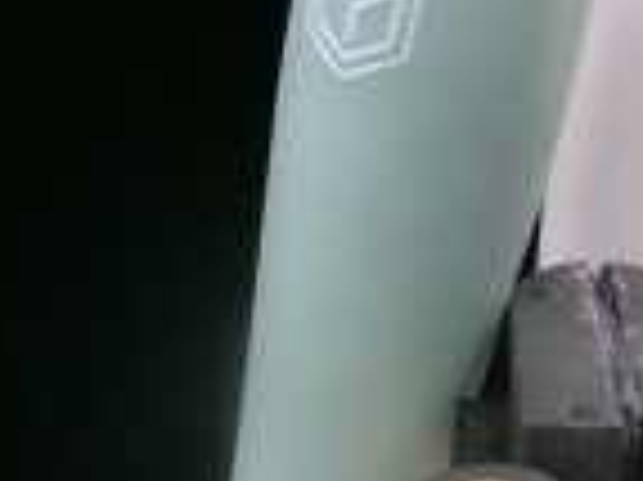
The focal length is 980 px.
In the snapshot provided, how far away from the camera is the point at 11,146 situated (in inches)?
46.04

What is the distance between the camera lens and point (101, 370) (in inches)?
51.05

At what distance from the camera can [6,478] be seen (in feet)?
4.199

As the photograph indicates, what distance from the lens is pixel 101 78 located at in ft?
3.908

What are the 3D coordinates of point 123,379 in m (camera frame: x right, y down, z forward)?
(-0.243, 0.180, 1.316)

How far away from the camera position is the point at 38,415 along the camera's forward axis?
1.274m

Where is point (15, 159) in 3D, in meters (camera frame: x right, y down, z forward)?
(-0.324, -0.086, 1.177)

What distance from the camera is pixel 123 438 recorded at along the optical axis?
1.339 meters

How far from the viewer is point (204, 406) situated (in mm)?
1379

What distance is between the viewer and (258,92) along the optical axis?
128.7 cm
